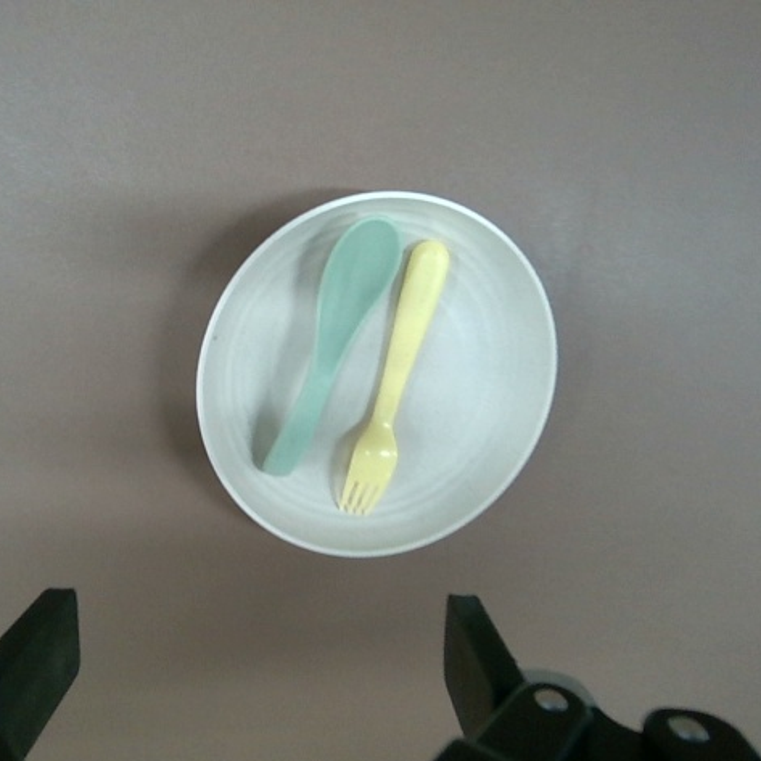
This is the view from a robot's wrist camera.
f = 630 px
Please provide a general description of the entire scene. A round, whitish plate holding a pale green spoon and a pale yellow fork rests on a plain greyish-brown surface. Dark gripper fingers are visible at the lower left and lower right edges of the photo.
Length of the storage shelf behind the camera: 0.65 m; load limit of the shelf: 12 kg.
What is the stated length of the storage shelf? The stated length of the storage shelf is 0.65 m.
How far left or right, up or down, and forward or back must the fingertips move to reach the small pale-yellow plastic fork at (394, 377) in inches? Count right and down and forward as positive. [+2.4, -2.2, +7.5]
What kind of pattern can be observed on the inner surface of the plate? The inner surface of the plate displays faint concentric rings.
